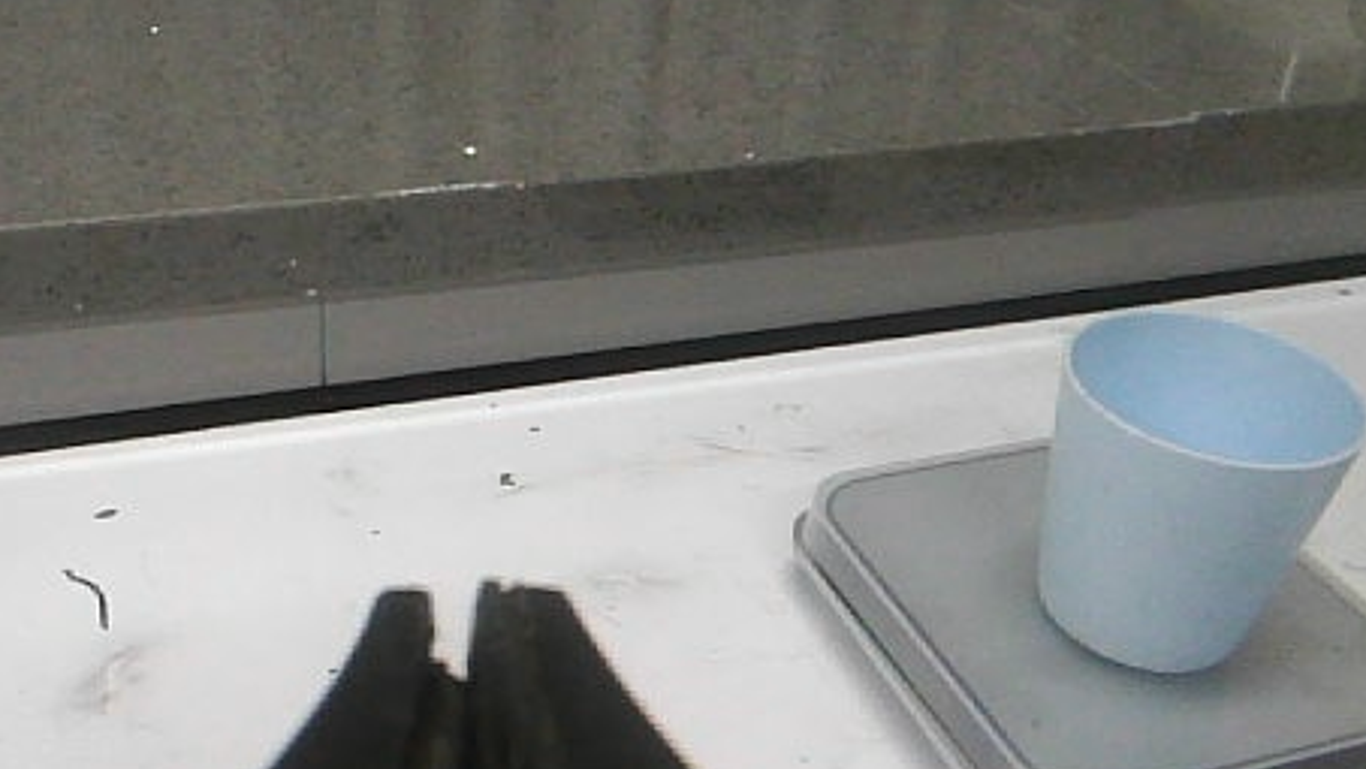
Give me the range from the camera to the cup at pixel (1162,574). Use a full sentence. From where the picture was taken, the cup at pixel (1162,574) is about 15.6 inches away.
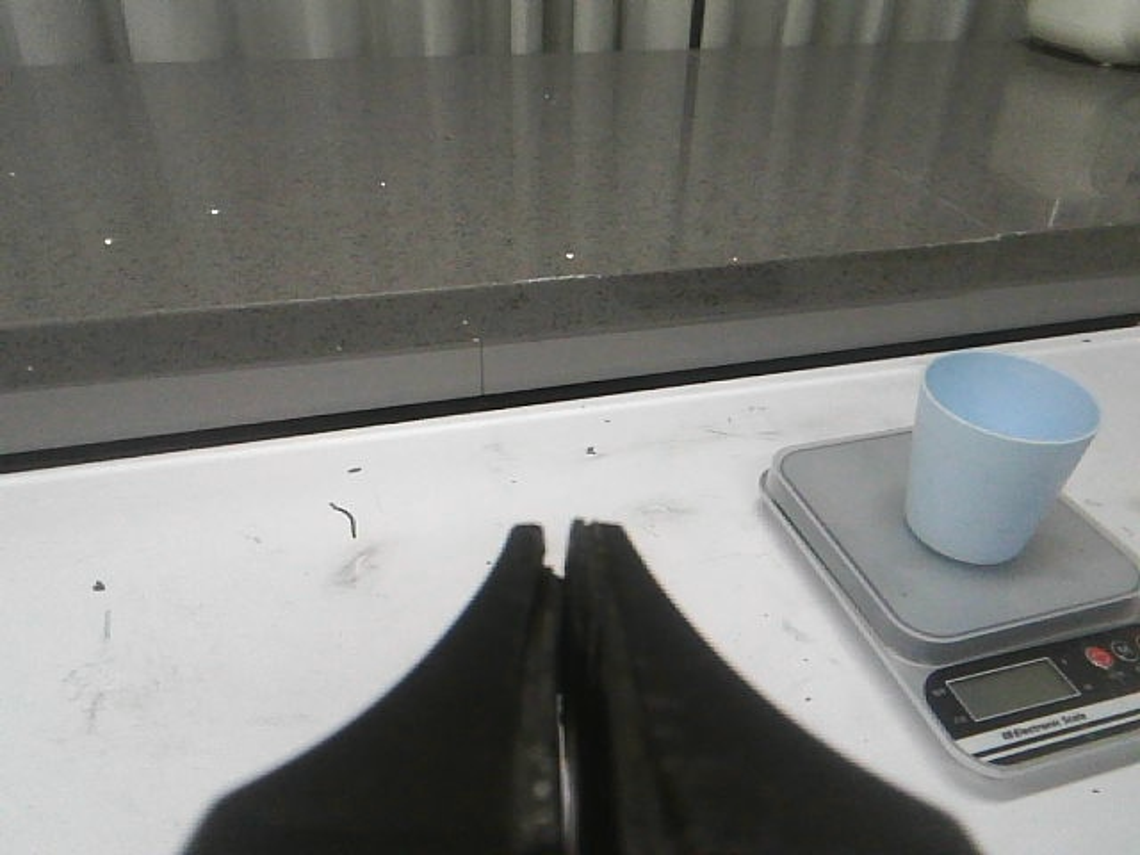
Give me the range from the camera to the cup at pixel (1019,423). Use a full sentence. From where the picture was taken, the cup at pixel (1019,423) is about 16.4 inches away.
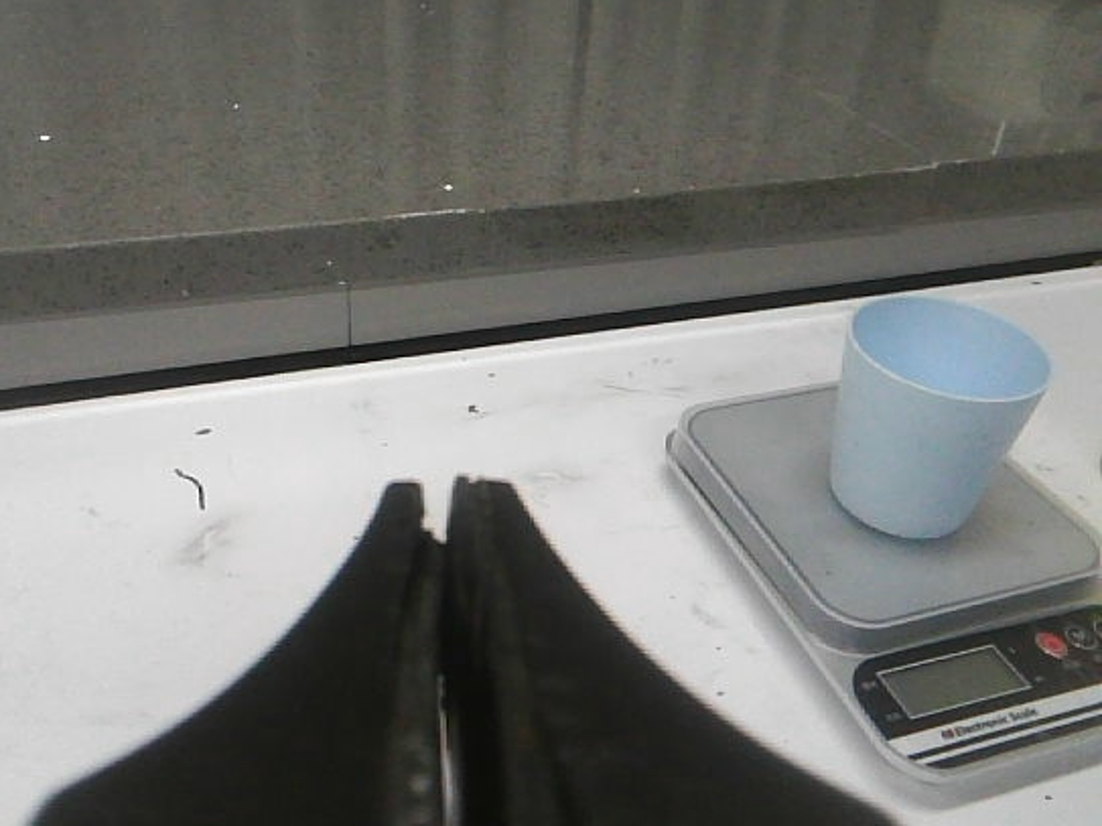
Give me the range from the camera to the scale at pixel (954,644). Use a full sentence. From where the picture was taken, the scale at pixel (954,644) is about 15.5 inches away.
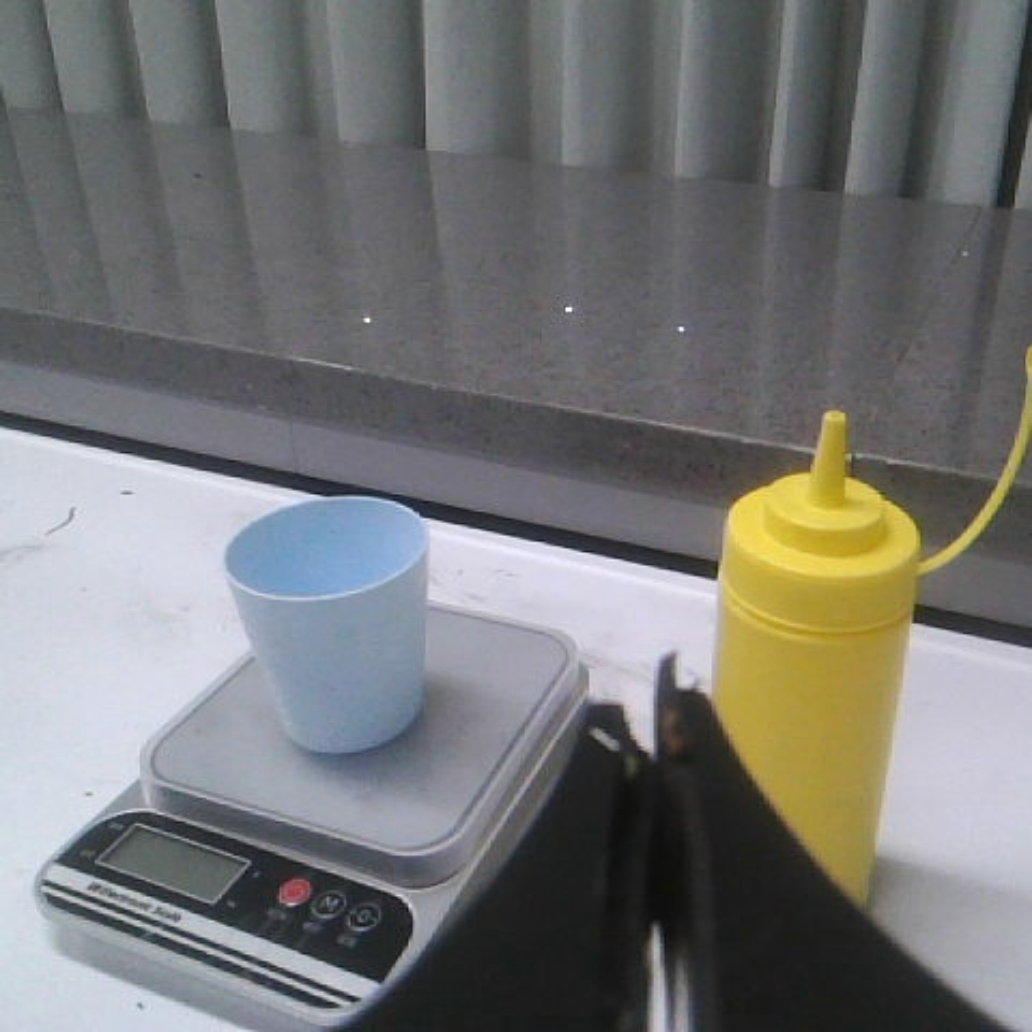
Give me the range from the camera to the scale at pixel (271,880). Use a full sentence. From where the picture was taken, the scale at pixel (271,880) is about 15.2 inches away.
